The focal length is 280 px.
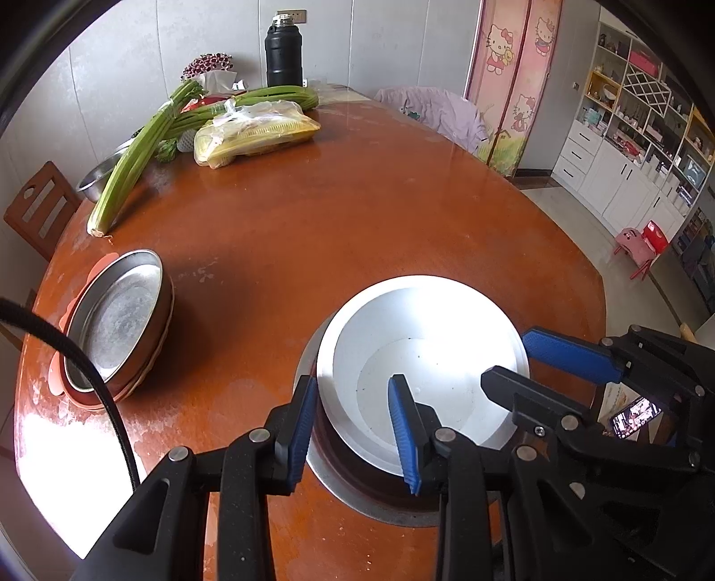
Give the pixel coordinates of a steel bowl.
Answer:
(101, 174)

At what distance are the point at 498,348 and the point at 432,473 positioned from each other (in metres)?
0.091

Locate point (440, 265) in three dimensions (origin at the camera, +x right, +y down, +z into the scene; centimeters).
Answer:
(8.3, -4.5, 25.4)

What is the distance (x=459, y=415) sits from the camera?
0.470ft

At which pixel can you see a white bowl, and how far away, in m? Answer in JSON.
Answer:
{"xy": [425, 339], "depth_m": 0.172}

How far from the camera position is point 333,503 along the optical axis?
0.141 m

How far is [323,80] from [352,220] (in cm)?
110.0

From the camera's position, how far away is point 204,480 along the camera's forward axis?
0.063 m

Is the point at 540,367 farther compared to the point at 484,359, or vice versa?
the point at 540,367

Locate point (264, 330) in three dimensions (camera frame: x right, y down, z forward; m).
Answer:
(-0.071, 0.014, 0.208)

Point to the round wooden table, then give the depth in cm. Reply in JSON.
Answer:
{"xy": [312, 223], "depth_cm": 28.3}

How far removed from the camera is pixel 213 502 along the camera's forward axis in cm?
13.2

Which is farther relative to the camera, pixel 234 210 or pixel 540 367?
pixel 234 210

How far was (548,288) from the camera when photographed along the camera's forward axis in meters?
0.248

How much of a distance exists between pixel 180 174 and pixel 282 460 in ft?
1.639

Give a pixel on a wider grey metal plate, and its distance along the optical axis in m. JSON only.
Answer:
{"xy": [357, 496], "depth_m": 0.110}

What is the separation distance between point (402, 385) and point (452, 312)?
6.4 centimetres

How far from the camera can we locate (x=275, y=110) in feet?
1.295

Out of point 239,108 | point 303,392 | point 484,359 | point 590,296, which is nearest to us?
point 303,392

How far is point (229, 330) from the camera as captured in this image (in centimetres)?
20.6

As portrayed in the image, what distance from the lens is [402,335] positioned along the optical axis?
17.0cm

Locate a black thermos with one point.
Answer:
(283, 48)
